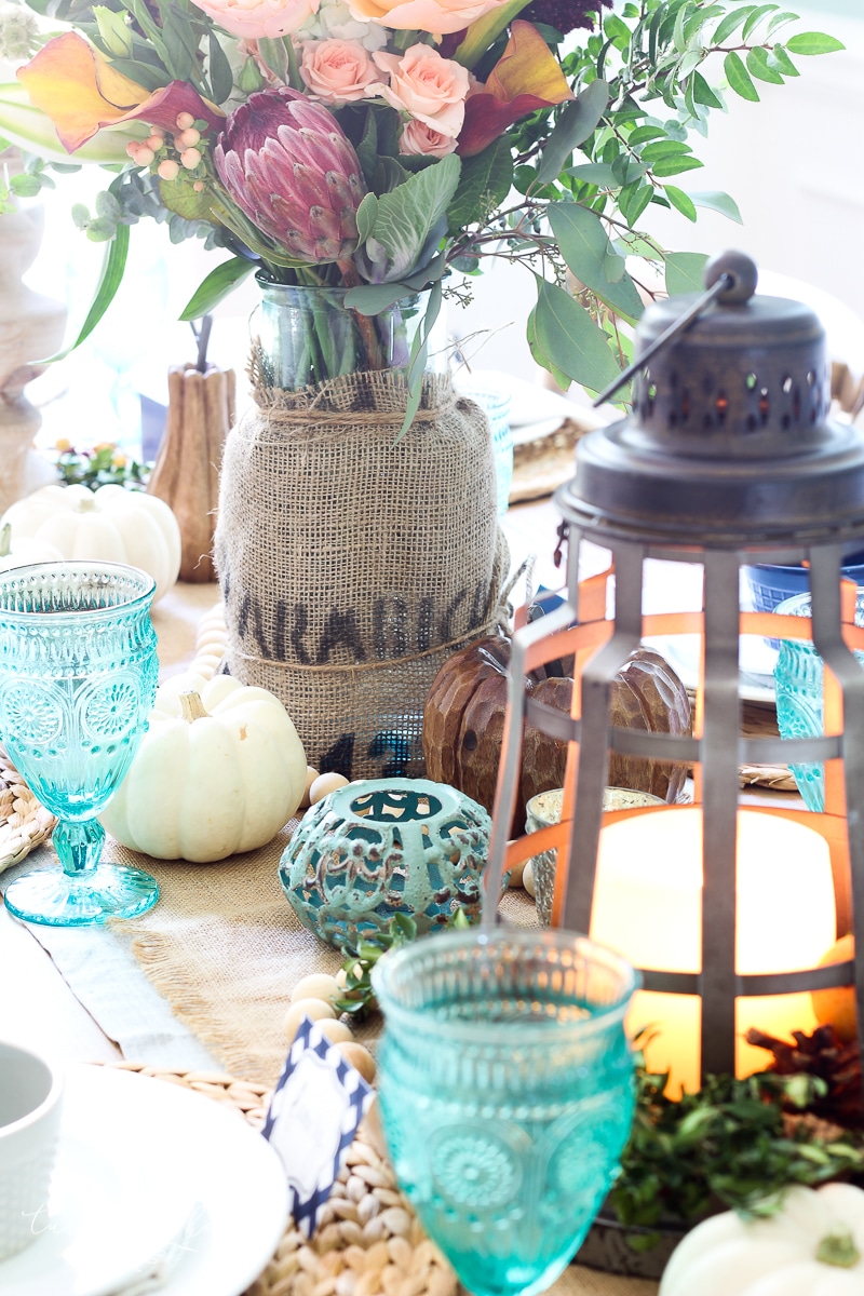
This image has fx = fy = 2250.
Based on this photo, what's the distance between the white pumpkin at (208, 772) and the carved wooden pumpkin at (543, 754) (centimeters)?

17.5 centimetres or so.

So how long's the carved wooden pumpkin at (543, 754) (centimeters)?

About 14.1 centimetres, I think.

What distance is the burlap wrapped vase at (359, 559) from the camera at (centimeters)?

Around 125.4 centimetres.

How much is the width of the glowing candle inside lantern at (674, 922) (centimeters)?

About 11.0 centimetres, judging by the image.

